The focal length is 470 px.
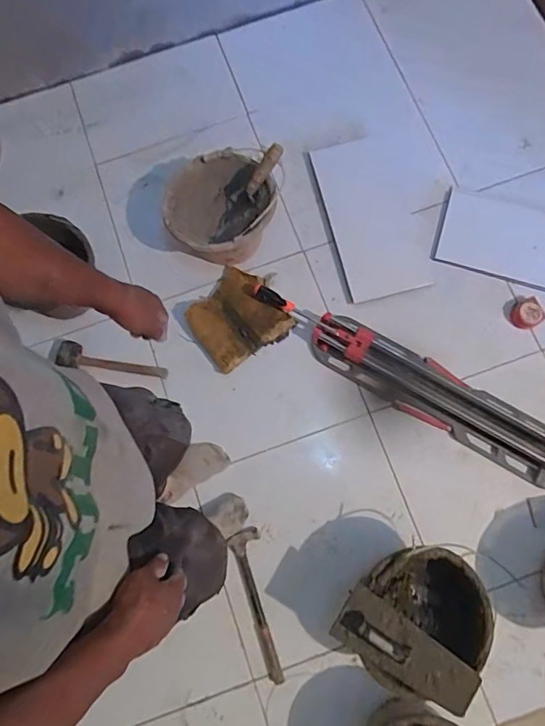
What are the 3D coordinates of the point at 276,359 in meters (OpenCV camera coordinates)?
(0.011, -0.009, 1.335)

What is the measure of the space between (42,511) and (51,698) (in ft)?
0.585

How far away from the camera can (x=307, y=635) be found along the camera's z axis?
1.158 m

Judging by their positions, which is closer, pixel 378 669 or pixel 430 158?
pixel 378 669

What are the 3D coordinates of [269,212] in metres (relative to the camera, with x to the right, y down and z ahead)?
(-0.006, -0.383, 1.200)

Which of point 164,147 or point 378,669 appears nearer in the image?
point 378,669

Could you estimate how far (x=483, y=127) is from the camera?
5.198 ft

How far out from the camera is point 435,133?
166.5cm

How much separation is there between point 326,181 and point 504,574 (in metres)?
1.470

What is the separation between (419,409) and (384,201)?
91.4cm

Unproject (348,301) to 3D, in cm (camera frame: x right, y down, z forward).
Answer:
(22.1, -17.9, 137.7)

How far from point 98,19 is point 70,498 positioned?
6.874 feet

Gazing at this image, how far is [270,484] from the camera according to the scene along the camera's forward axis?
4.129ft

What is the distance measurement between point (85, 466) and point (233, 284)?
1.003 meters

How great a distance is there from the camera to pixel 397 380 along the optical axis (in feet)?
4.174

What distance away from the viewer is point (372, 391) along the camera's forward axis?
1281 mm

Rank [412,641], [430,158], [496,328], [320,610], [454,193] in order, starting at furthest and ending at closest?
1. [430,158]
2. [454,193]
3. [496,328]
4. [320,610]
5. [412,641]

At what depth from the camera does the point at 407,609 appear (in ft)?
3.544

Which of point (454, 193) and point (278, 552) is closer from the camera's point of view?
point (278, 552)

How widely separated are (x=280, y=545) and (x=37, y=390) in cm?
100.9

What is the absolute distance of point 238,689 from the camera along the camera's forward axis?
1.136 meters

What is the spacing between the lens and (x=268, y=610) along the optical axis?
1.173 meters

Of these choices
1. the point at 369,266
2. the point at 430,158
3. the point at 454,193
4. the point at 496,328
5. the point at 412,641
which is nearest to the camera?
the point at 412,641
